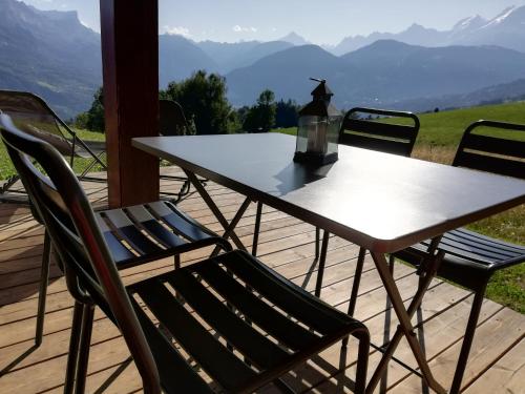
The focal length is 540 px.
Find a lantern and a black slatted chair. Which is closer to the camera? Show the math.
Lantern: pixel (318, 128), depth ≈ 163.3 cm
Black slatted chair: pixel (380, 143), depth ≈ 219.5 cm
Compare the depths: 163.3 < 219.5
Closer: lantern
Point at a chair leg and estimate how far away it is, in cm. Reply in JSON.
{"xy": [43, 289], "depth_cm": 175.0}
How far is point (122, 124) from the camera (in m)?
2.680
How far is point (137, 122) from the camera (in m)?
2.730
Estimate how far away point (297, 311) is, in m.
1.345
